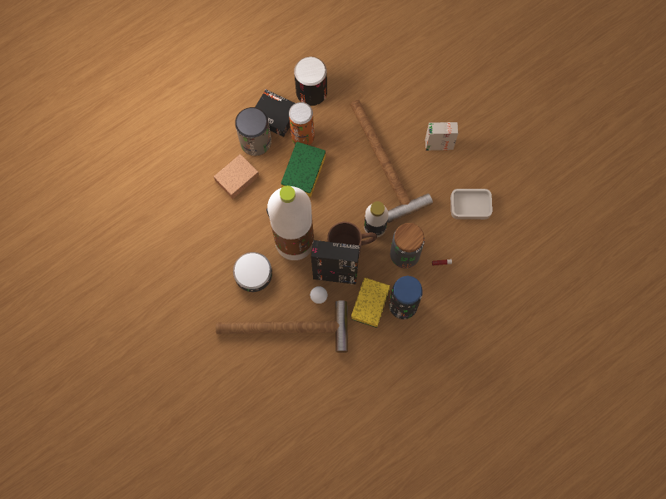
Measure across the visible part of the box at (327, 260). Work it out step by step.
Real size ≈ 9.6 cm
Endpoints: (311, 259), (357, 264)
Apparent size = √((357 − 311)² + (264 − 259)²) = 46 px
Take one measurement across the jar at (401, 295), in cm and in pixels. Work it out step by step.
Real size ≈ 5.9 cm
Endpoints: (391, 292), (419, 302)
Apparent size = √((419 − 391)² + (302 − 292)²) = 30 px
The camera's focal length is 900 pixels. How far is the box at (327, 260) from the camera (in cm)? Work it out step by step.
Distance from the camera = focal length × real size ÷ apparent size = 900 × 9.6 ÷ 46 = 187.8 cm
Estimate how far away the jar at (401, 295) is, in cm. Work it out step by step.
Distance from the camera = focal length × real size ÷ apparent size = 900 × 5.9 ÷ 30 = 177.0 cm
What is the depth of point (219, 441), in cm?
190.0
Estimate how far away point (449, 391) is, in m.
1.929
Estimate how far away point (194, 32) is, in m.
2.188
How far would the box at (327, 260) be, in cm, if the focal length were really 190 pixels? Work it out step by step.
Distance from the camera = focal length × real size ÷ apparent size = 190 × 9.6 ÷ 46 = 39.7 cm
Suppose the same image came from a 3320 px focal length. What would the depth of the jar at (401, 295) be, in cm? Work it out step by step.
Distance from the camera = focal length × real size ÷ apparent size = 3320 × 5.9 ÷ 30 = 652.9 cm
